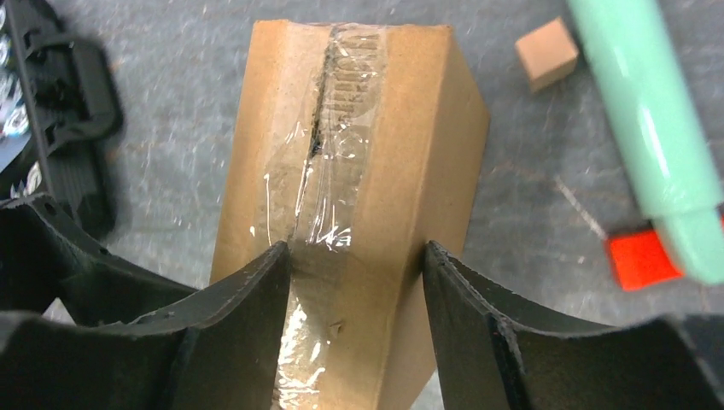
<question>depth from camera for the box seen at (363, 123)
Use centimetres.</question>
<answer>Roughly 14.1 cm</answer>
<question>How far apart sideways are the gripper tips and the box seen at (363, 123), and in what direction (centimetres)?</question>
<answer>Right 0.3 cm</answer>
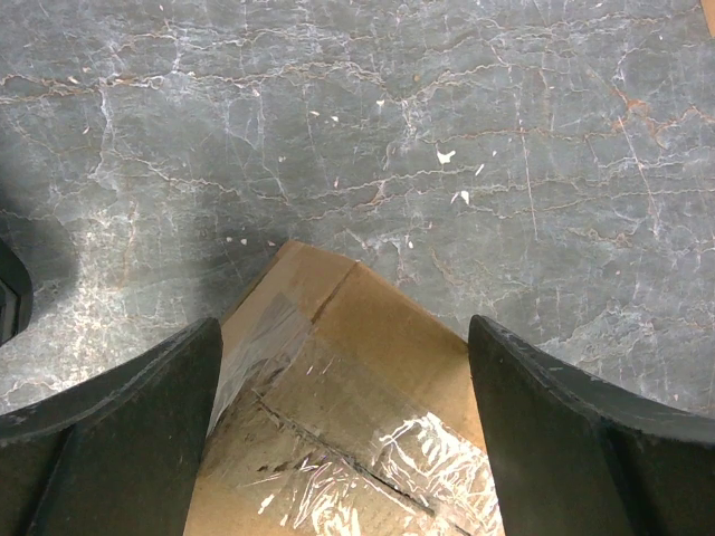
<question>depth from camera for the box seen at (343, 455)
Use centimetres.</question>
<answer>Roughly 13.6 cm</answer>
